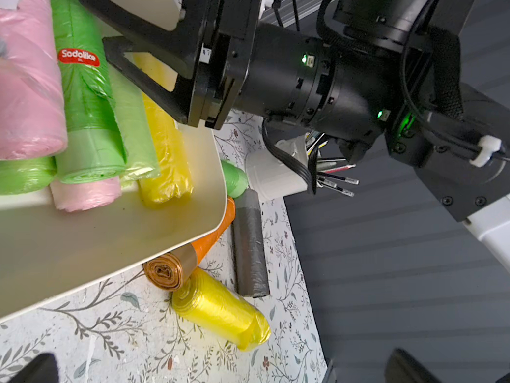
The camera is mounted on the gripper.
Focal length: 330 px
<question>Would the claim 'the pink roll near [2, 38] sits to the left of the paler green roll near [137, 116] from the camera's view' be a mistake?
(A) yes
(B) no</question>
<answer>B</answer>
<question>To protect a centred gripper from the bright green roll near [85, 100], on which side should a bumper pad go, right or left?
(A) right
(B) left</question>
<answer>B</answer>
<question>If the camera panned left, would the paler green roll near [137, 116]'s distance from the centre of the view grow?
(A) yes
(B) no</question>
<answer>B</answer>
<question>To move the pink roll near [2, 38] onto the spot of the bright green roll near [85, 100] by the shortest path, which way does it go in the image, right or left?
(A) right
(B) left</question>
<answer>A</answer>
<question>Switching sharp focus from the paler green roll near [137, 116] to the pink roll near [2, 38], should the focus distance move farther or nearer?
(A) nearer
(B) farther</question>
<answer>A</answer>
